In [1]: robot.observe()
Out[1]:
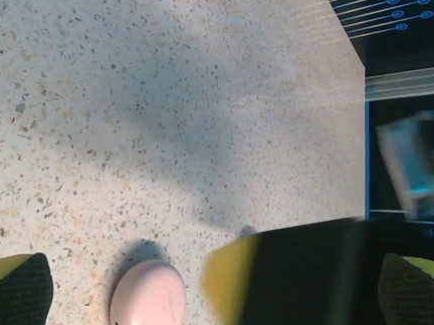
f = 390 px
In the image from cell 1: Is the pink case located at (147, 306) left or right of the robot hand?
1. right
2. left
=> 2.
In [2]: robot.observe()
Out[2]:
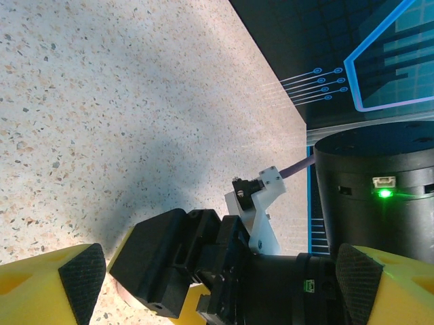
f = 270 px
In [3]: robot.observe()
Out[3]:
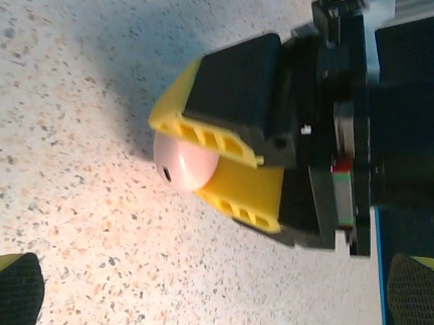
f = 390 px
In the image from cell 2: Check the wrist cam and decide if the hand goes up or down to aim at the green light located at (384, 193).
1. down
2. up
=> 2.
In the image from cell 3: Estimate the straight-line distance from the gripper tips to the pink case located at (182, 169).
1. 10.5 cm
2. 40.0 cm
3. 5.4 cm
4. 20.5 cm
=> 1.
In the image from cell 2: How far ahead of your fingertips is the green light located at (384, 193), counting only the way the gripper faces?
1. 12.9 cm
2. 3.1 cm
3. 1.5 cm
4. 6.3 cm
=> 3.
